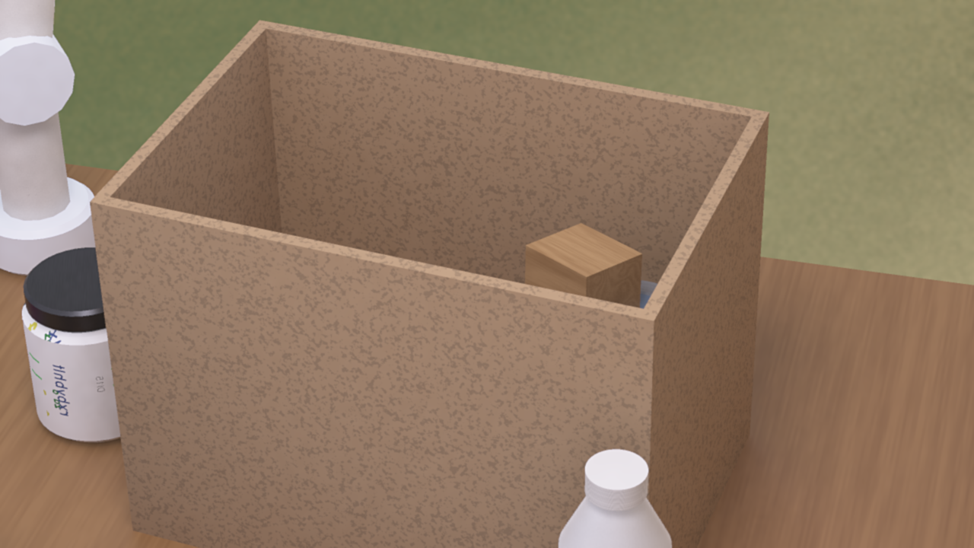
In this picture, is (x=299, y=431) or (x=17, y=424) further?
(x=17, y=424)

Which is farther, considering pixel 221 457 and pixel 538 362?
pixel 221 457

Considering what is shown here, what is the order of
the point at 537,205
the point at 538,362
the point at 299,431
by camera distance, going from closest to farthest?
the point at 538,362
the point at 299,431
the point at 537,205

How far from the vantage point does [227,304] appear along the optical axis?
1.226 metres

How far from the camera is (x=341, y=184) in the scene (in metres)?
1.409

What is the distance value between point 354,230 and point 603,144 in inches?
7.09

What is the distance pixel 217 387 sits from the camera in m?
1.262

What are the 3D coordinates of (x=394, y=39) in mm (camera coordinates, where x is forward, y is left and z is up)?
(3167, 121, 307)

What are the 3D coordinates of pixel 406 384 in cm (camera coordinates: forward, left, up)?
(121.2, 4.0, -5.6)

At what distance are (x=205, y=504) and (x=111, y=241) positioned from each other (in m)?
0.169

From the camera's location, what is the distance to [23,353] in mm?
1486

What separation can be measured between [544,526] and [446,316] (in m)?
0.130

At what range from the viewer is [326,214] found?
1.426m

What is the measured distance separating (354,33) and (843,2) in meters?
0.655

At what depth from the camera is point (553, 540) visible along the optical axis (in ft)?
4.047

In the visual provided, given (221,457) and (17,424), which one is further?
(17,424)

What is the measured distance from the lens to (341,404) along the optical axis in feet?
4.055

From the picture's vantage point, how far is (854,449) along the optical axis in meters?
1.397

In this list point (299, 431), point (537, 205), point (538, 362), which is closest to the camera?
point (538, 362)

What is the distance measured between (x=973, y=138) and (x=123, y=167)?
1.873 meters

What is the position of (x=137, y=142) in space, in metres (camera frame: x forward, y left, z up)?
(2.968, 0.430, 0.162)

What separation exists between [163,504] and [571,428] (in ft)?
0.869

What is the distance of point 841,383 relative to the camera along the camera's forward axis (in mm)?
1448
